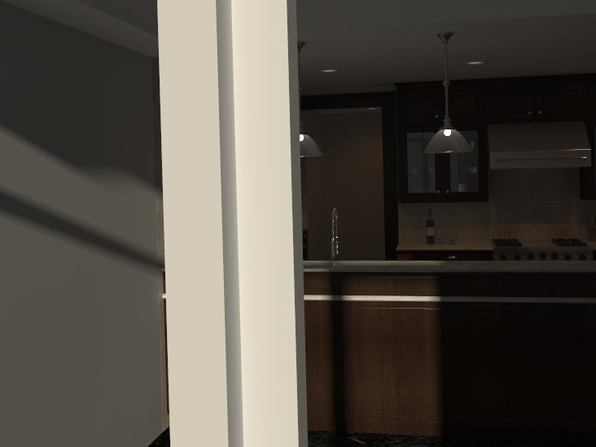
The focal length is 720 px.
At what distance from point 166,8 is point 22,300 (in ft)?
9.11

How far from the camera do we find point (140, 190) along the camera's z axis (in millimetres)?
4501

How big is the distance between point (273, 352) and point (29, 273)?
2744 mm

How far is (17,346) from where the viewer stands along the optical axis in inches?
126

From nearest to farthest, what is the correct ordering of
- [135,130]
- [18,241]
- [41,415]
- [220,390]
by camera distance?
[220,390], [18,241], [41,415], [135,130]

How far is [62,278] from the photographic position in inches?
140

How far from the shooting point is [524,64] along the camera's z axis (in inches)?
248

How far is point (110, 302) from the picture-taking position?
13.4 ft

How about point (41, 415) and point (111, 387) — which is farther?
point (111, 387)

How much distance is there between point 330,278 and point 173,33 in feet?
13.0

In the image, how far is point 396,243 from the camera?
25.7 feet

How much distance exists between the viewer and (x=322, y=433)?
4.78m

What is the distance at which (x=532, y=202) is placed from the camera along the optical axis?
24.8 feet

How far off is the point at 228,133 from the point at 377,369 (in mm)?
4049

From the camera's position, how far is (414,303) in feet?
15.0

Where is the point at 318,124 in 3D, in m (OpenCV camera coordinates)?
(0.32, -1.52, 11.05)

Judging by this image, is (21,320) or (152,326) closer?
(21,320)

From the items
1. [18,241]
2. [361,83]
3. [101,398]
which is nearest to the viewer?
[18,241]

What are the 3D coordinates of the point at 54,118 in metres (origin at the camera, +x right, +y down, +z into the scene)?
(-1.19, -0.51, 3.49)

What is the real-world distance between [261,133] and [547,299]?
3952mm

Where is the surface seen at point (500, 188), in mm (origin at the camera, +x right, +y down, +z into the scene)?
(2133, -372, 7600)

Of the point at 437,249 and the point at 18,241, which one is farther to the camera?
the point at 437,249

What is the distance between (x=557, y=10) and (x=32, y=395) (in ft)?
11.5
